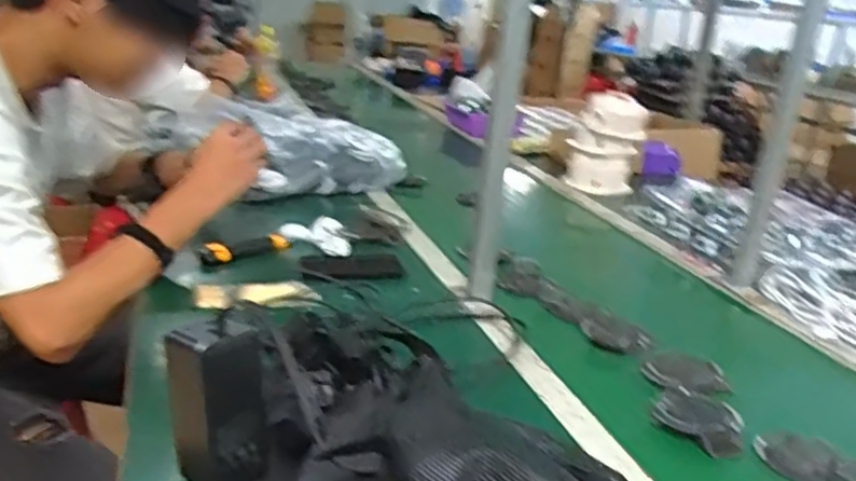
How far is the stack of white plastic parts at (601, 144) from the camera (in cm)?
163.2
